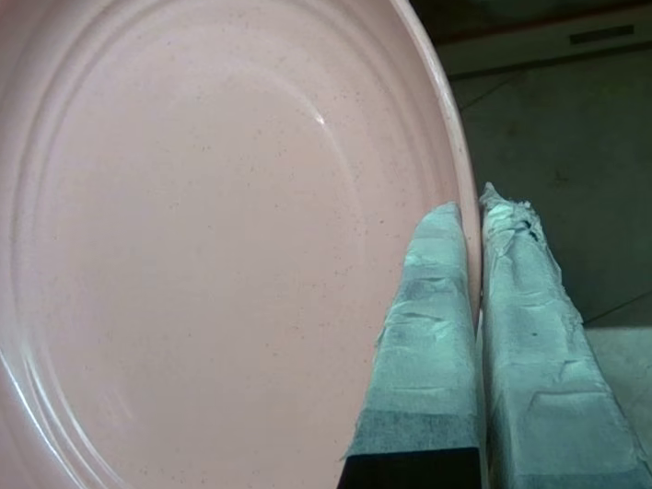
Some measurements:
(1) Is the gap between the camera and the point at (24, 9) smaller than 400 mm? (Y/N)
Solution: Y
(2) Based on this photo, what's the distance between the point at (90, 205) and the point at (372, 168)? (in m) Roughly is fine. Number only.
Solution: 0.11
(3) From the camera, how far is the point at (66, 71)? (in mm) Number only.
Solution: 211
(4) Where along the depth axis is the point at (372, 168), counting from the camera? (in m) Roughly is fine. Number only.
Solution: 0.16
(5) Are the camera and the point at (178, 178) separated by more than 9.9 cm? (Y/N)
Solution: Y
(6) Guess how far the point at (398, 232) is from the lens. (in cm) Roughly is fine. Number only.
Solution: 16
